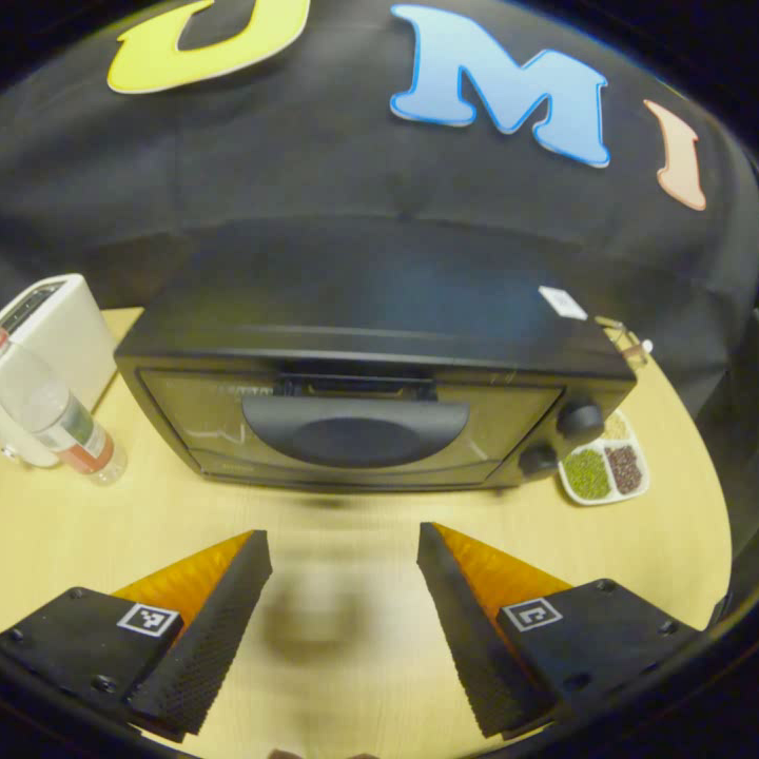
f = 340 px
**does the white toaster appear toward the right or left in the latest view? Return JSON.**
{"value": "left"}

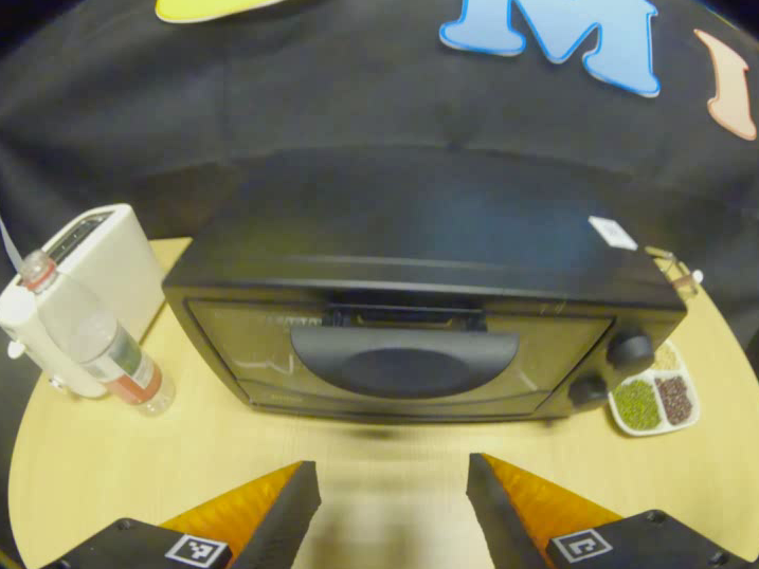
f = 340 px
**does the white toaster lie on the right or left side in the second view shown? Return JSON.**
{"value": "left"}

